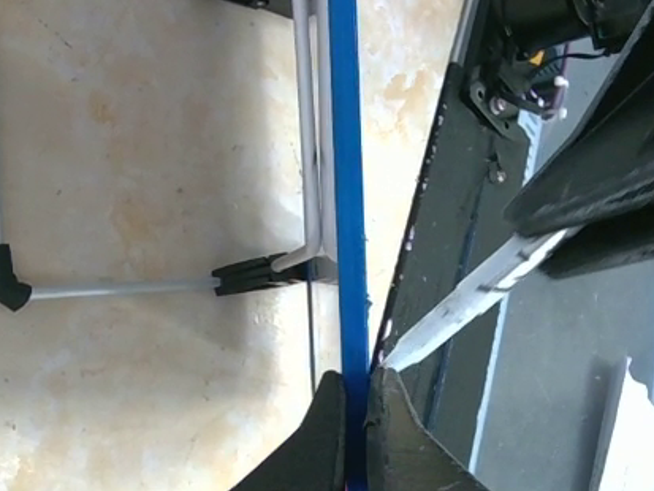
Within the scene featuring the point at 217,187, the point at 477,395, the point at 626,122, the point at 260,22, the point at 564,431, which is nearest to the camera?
the point at 626,122

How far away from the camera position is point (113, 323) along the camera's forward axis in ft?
0.970

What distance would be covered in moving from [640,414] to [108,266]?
23.57 inches

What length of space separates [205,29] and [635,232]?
0.249m

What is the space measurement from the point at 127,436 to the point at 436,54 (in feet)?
1.100

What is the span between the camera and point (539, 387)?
1.829 feet

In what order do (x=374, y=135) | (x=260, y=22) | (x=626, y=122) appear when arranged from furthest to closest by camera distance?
1. (x=374, y=135)
2. (x=260, y=22)
3. (x=626, y=122)

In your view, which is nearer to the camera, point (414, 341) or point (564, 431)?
point (414, 341)

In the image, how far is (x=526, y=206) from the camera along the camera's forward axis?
6.69 inches

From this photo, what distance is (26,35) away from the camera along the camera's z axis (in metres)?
0.281

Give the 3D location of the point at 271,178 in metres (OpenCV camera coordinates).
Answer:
(-0.029, -0.035, 0.369)

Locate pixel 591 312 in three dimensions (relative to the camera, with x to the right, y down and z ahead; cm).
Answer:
(25.5, 6.5, 64.2)

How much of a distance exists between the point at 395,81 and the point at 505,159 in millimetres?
138

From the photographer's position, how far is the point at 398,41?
46.1 centimetres

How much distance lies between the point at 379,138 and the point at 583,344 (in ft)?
1.057

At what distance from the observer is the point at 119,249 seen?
0.989 ft

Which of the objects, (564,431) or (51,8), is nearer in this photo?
(51,8)

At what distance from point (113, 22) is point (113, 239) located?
0.095 metres

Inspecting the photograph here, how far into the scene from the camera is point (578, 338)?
0.619m

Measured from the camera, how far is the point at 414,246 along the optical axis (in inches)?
17.81

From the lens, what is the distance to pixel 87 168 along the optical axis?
0.295m

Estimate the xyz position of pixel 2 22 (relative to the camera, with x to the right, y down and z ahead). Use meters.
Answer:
(-0.124, -0.085, 0.275)
